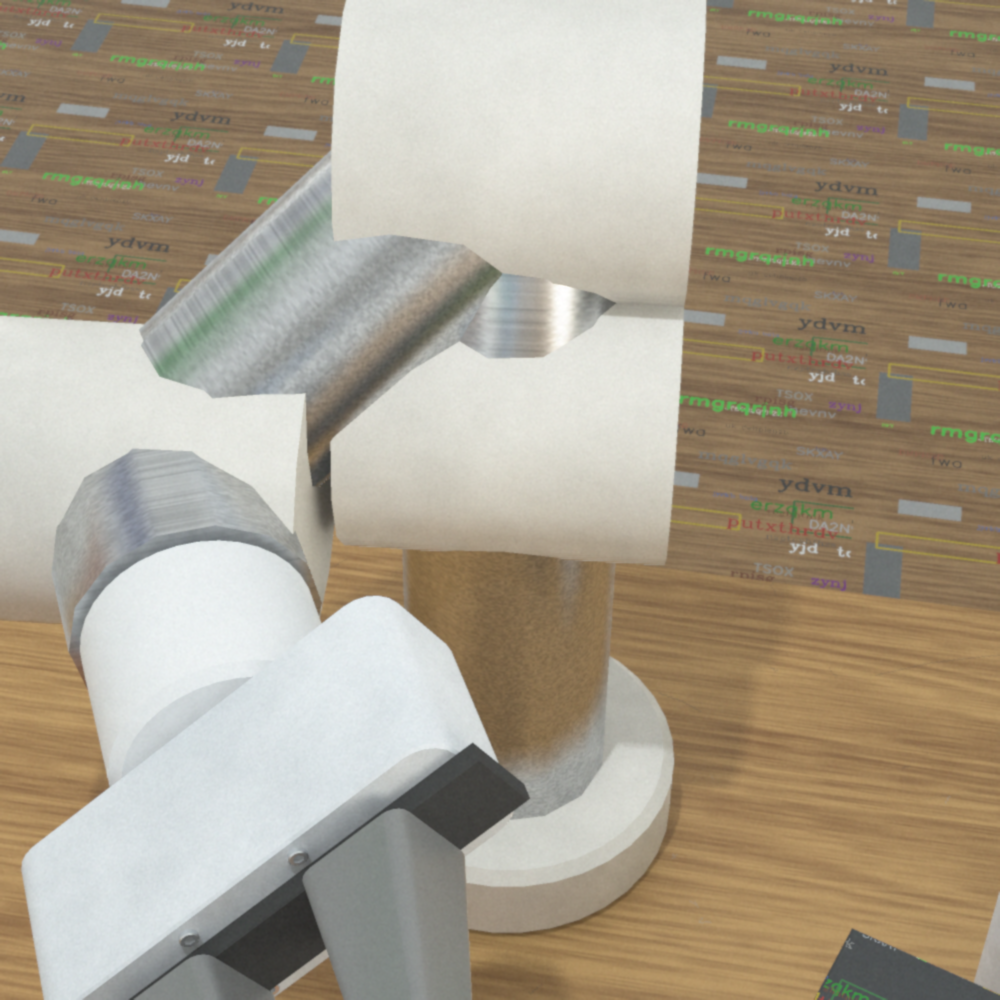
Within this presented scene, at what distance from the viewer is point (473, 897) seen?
2.434 feet

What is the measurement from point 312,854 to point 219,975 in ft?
0.12

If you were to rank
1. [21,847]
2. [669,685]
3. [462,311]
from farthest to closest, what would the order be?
1. [669,685]
2. [21,847]
3. [462,311]

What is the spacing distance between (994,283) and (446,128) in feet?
5.09

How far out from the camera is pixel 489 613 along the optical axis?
679 millimetres

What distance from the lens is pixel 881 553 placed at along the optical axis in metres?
1.79

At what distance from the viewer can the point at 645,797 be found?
759mm

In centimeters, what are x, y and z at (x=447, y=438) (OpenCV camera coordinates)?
(-1.5, -1.8, 62.1)

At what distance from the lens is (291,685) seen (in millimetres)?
529

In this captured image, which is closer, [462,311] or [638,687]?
[462,311]

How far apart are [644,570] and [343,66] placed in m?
0.35

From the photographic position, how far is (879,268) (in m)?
2.07

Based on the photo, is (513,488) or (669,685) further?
(669,685)

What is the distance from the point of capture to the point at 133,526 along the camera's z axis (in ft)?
1.91

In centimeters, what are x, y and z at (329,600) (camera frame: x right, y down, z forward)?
(-7.0, 4.1, 87.6)

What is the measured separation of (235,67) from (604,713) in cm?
169.3

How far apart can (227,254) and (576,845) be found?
0.814ft

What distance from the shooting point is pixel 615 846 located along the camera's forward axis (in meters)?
0.75

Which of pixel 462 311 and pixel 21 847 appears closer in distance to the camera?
pixel 462 311

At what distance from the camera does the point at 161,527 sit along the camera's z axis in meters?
0.58

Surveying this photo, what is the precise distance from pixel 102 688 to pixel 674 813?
0.30m

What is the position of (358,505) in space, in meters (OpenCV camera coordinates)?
(-0.042, 0.002, 0.636)

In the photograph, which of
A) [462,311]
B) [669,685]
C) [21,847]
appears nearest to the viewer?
[462,311]
